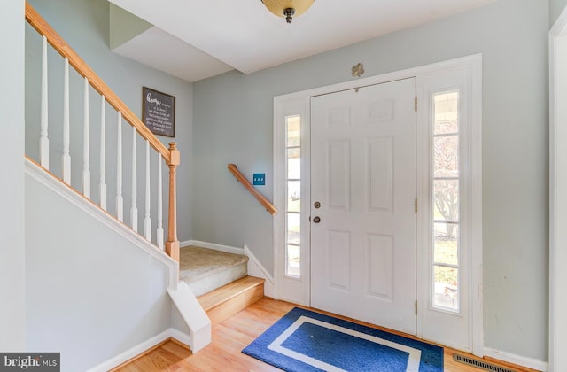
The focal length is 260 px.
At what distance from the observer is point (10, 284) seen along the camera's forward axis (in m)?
0.63

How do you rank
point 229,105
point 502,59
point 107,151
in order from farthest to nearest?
point 229,105 > point 107,151 > point 502,59

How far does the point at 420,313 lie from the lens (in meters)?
2.00

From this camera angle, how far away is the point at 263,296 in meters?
2.73

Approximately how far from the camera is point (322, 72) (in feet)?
7.89

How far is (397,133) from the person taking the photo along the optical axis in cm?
207

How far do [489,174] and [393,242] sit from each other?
0.80 m

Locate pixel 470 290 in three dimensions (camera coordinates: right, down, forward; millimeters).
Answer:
(1312, 729, 1821)

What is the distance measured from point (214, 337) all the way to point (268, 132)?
1905 millimetres

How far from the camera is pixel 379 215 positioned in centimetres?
215

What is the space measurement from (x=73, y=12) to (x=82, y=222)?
6.96 ft

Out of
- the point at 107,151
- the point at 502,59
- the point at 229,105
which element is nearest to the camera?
the point at 502,59

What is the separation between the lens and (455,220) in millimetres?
1885

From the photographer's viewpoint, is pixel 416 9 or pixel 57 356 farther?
pixel 416 9

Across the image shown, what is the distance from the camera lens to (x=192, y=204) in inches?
134

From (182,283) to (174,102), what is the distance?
2.16 m

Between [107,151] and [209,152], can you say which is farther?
[209,152]

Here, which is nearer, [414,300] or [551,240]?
[551,240]

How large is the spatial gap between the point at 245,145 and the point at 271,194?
2.09 ft

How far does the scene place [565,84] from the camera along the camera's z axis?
152 cm

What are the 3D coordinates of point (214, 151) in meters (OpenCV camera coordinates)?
(-0.84, -0.42, 3.18)

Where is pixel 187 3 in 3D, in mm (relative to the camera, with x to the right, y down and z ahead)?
(-638, -1214, 1727)

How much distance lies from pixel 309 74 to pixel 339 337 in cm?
228
